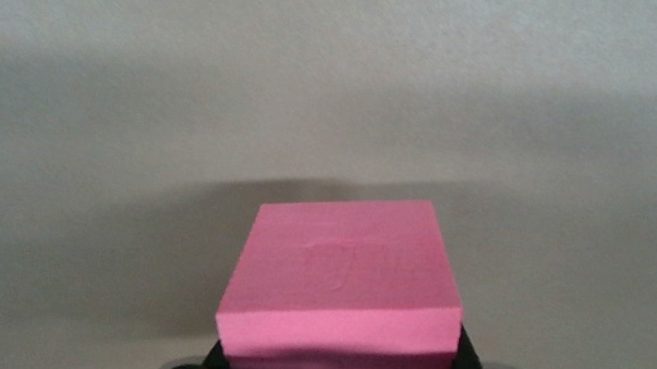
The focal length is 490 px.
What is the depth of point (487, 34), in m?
0.22
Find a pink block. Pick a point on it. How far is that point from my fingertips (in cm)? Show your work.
Where the fingertips would meet: pixel (349, 348), depth ≈ 16.4 cm
Pink block: pixel (341, 312), depth ≈ 11.7 cm
Forward = object depth - fingertip depth = 11.7 - 16.4 = -4.7 cm
Right of the fingertips ≈ 0.1 cm
Down from the fingertips ≈ -2.7 cm
Distance = √(forward² + right² + down²) = √((-4.7)² + 0.1² + (-2.7)²) = 5.4 cm
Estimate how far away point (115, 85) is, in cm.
19.7
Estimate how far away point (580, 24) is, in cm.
23.2
